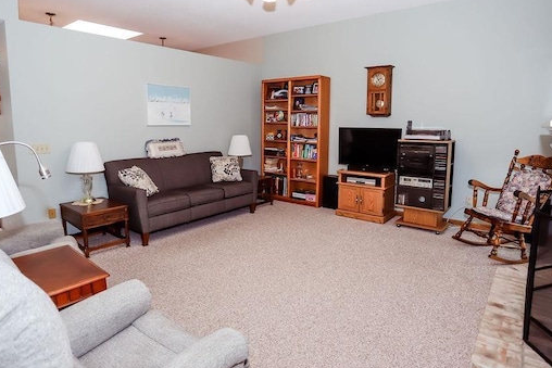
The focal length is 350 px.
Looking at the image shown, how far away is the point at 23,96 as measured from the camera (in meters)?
3.69

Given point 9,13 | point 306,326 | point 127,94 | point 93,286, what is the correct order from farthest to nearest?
point 127,94, point 9,13, point 306,326, point 93,286

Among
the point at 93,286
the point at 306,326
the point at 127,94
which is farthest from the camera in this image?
the point at 127,94

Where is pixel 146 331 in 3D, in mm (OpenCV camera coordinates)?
(-567, 643, 1584)

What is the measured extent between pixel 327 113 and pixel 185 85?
2214 millimetres

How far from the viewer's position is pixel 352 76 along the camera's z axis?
17.2ft

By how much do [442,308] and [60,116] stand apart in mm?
4246

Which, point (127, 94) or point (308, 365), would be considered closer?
point (308, 365)

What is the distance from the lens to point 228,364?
125 cm

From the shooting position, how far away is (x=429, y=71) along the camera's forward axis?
4.55m

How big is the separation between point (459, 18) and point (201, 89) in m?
3.65

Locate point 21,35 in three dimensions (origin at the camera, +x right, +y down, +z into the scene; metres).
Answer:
(-2.62, -1.53, 3.61)

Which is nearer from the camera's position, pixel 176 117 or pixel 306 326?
pixel 306 326

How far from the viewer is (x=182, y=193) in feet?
14.2

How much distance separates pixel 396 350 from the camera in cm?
215

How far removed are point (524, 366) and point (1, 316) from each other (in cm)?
203

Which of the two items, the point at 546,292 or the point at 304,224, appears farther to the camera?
the point at 304,224

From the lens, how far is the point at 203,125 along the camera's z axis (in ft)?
18.3

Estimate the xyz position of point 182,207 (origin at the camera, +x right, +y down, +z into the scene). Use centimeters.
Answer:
(-111, 28, 422)

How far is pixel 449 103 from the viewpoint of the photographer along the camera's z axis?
4.46 meters

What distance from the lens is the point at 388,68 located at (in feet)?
15.6

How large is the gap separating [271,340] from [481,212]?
2.62m

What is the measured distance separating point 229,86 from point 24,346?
213 inches
